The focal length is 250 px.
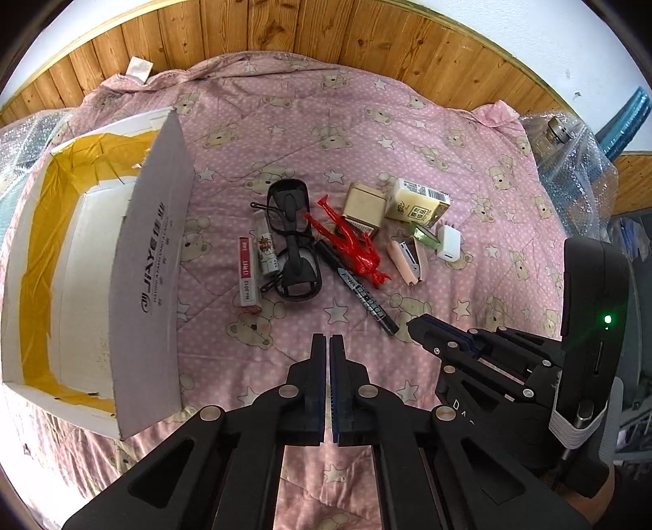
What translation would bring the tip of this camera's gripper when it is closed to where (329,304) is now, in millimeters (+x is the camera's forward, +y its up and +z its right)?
(137, 4, 4)

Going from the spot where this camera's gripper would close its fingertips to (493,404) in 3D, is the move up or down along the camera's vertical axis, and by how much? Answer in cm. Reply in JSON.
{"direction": "down", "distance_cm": 2.7}

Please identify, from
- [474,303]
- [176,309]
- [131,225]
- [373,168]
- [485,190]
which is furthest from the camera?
[485,190]

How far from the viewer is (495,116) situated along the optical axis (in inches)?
15.69

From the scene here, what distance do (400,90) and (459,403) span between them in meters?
0.526

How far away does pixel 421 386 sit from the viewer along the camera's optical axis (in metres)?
0.257

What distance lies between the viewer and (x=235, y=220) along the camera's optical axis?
11.07 inches

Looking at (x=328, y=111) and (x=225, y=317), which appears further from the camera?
(x=328, y=111)

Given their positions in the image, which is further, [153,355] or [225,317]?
[225,317]

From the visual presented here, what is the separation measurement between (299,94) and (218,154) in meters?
0.187

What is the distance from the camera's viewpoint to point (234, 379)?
0.746 ft

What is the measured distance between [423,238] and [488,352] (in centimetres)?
17.1

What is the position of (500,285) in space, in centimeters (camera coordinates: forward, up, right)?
(31.9, -1.4, 27.1)

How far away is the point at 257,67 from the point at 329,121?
19.7 cm

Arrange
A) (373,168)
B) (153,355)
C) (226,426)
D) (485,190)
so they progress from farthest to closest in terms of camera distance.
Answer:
(485,190) → (373,168) → (153,355) → (226,426)

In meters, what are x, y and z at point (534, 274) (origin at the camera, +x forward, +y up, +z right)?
(0.341, 0.002, 0.382)

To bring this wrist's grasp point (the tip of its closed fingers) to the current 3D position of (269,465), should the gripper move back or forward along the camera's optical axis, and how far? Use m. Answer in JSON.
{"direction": "back", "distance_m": 0.083}

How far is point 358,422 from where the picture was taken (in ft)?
0.224

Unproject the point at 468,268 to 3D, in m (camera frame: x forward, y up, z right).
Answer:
(0.309, 0.010, 0.199)

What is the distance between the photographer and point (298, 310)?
260 mm

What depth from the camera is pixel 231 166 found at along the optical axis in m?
0.305

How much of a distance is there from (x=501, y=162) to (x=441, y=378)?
535 millimetres

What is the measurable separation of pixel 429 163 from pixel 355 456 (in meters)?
0.433

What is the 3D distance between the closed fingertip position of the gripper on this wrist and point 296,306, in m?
0.135

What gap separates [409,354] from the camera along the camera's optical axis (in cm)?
26.7

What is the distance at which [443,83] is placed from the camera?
383mm

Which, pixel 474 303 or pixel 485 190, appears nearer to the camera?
pixel 474 303
